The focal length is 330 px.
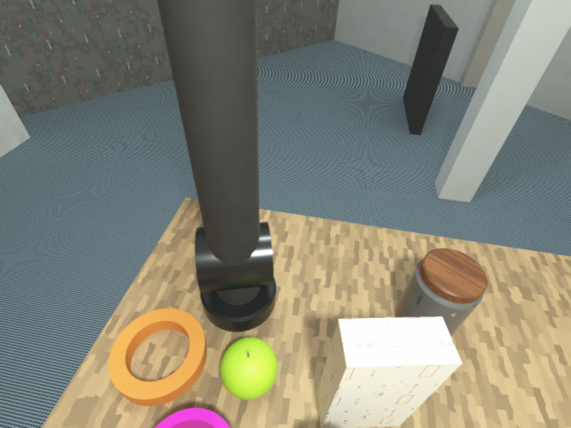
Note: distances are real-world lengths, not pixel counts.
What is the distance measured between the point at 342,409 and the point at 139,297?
323mm

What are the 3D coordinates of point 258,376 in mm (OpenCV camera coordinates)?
(-29, 177, 355)

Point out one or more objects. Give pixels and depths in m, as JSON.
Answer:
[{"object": "jar", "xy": [443, 288], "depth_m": 0.369}, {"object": "box", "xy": [383, 370], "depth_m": 0.256}]

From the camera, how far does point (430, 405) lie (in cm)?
39.1

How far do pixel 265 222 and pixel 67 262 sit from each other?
1.269 m

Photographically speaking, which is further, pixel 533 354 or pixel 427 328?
pixel 533 354

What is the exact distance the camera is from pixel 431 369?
25.9 centimetres

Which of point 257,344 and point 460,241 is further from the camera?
point 460,241

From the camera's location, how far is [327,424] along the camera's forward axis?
0.354 meters

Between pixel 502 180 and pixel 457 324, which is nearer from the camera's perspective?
pixel 457 324

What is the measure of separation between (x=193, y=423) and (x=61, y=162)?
1.944 metres

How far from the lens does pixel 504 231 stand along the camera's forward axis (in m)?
1.556

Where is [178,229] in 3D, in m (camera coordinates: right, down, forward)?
(-0.191, 0.027, 0.583)

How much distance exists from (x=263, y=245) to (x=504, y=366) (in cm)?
35.7

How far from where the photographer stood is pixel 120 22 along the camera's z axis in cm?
225.0

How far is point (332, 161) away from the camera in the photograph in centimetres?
192.7

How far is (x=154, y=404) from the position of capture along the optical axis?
37.6 centimetres

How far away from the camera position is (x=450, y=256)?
0.403 meters
